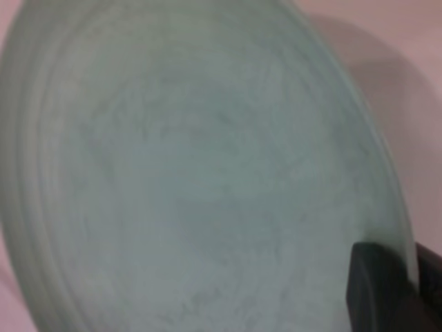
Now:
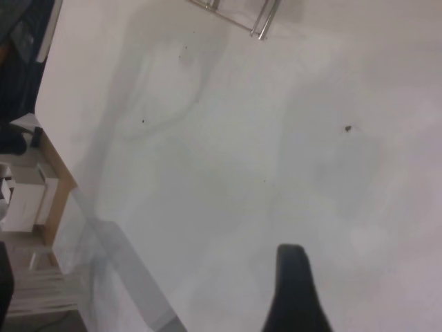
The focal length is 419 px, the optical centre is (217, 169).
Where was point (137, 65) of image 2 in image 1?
out of view
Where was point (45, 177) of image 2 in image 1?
out of view
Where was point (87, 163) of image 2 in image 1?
out of view
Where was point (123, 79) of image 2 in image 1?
out of view
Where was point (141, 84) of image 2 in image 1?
out of view
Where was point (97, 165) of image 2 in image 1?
out of view
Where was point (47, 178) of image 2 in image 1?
out of view
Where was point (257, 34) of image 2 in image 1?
out of view
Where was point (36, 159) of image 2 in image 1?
out of view
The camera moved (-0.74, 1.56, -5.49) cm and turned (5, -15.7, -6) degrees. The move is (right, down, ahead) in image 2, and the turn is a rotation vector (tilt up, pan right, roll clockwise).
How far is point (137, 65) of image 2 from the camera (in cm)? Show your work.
Match in image 1: out of view, so can't triangulate
Depth by eye: about 53.6 cm
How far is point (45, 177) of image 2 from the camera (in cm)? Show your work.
Match in image 1: out of view, so can't triangulate
Depth by eye: about 287.1 cm
